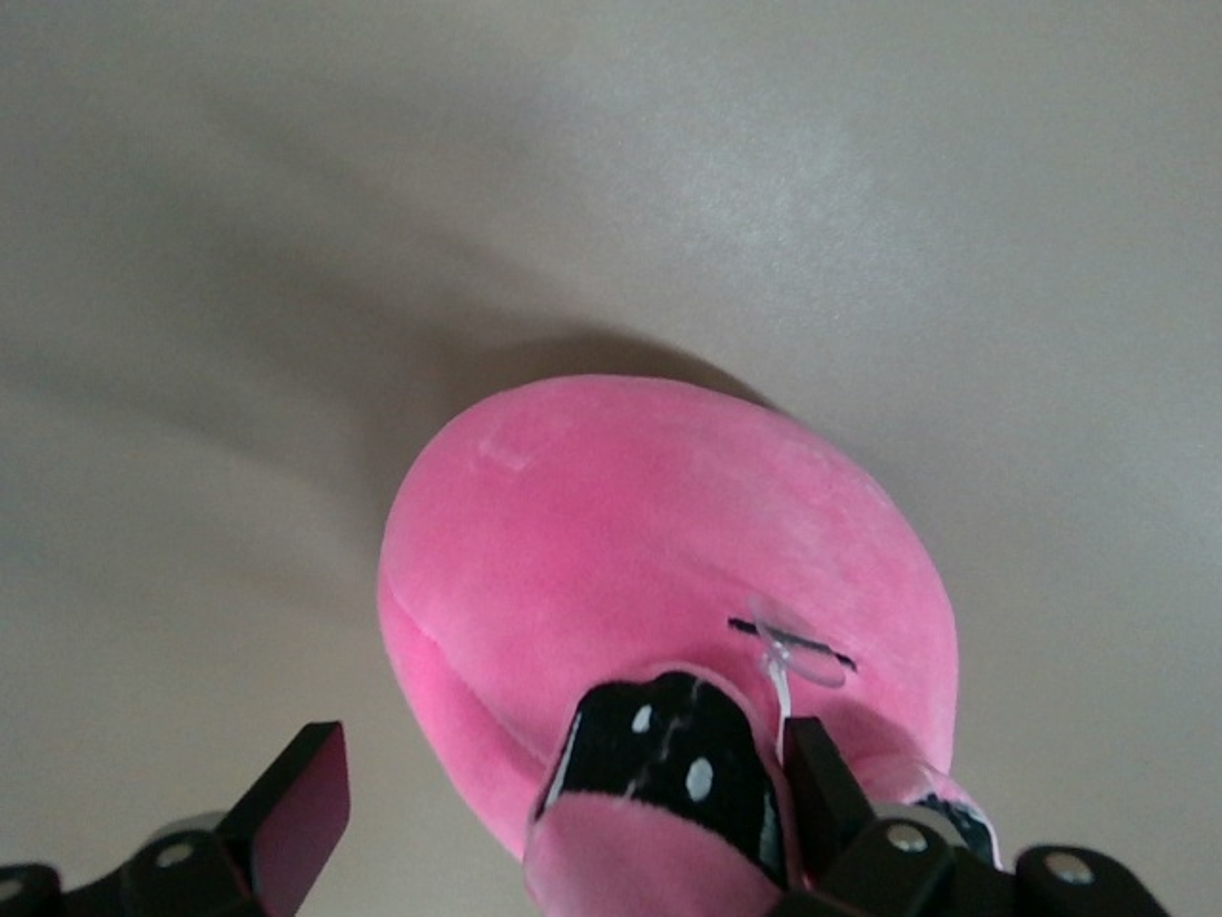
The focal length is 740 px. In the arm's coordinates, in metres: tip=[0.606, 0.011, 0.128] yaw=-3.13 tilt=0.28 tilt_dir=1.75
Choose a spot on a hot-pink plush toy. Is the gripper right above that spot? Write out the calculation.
Hot-pink plush toy: at (638, 572)
Where the gripper would land: (566, 730)
Error right in the image ≈ 0.018 m
Error up in the image ≈ 0.023 m
Image right, in the arm's axes = (cos(yaw), sin(yaw)) = (cos(-3.13), sin(-3.13)) = (-1.000, -0.012)
Image up, in the arm's axes = (-sin(yaw), cos(yaw)) = (0.012, -1.000)
Move = error right × image right + error up × image up = 0.018 × (-1.000, -0.012) + 0.023 × (0.012, -1.000) = (-0.018, -0.023) m
Target = tip + move = (0.606, 0.011) + (-0.018, -0.023) = (0.588, -0.012) m
Length of the move = √((-0.018)² + (-0.023)²) = 0.029 m
Lined up (within 0.02 m)? 0.029 ≥ 0.02, so no
